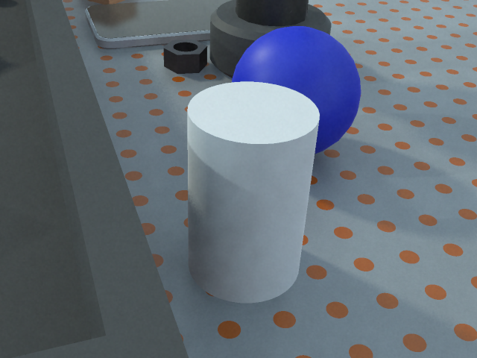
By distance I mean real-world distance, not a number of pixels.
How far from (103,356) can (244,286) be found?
114mm

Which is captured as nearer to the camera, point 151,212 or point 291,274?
point 291,274

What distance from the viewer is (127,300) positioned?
124mm

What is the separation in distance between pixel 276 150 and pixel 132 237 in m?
0.066

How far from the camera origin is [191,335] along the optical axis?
0.213 metres

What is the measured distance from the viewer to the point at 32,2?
0.903 feet

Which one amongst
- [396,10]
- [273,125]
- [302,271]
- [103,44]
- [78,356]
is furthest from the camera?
[396,10]

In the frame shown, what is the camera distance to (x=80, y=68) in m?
0.218

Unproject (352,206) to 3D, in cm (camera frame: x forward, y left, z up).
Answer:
(28.2, -5.4, -1.3)

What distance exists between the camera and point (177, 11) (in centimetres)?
47.3

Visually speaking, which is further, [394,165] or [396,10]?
[396,10]

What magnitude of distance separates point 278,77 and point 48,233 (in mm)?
123

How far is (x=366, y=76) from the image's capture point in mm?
406

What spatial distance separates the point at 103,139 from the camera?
17.8 cm

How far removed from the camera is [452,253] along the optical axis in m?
0.257

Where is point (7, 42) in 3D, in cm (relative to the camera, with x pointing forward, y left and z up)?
(42.0, 16.2, 9.6)

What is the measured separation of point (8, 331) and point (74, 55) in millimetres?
103
